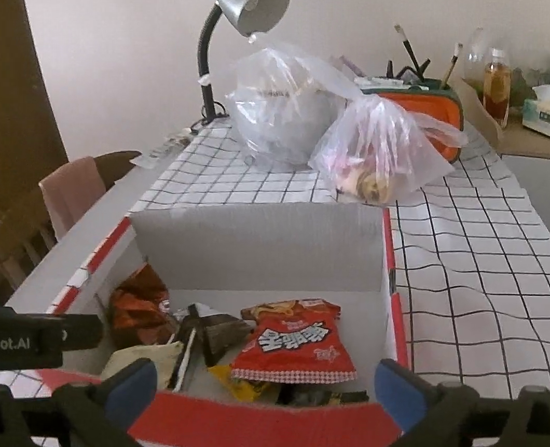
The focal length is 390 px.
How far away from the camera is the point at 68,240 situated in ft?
1.96

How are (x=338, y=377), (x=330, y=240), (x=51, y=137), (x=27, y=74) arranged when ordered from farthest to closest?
(x=51, y=137) > (x=27, y=74) > (x=330, y=240) > (x=338, y=377)

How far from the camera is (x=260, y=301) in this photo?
1.361 ft

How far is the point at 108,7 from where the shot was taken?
92.5 centimetres

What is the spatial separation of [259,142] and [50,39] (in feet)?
2.87

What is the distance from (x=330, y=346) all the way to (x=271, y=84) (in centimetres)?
50.9

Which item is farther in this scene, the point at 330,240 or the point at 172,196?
the point at 172,196

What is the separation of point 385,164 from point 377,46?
0.54 m

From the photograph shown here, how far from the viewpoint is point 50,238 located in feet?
2.68

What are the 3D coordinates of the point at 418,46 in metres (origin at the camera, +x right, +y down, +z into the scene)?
(0.365, -0.466, 0.877)

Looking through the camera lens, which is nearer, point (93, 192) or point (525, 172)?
point (525, 172)

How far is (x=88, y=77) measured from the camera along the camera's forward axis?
3.449 feet

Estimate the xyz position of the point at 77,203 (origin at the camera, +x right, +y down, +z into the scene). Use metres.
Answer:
(-0.466, -0.058, 0.832)

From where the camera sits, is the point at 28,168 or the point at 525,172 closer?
the point at 525,172

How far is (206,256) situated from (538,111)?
78.9 cm

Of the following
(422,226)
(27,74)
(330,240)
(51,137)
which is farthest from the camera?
(51,137)

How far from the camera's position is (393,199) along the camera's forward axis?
0.56 metres

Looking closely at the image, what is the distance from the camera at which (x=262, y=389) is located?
0.957 feet

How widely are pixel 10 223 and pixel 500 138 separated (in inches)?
40.12

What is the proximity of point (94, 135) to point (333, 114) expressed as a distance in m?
0.86

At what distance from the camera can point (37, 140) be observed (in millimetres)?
2215

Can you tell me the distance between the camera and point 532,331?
0.32 metres

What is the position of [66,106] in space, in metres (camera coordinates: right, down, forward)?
(-0.685, -0.410, 1.115)
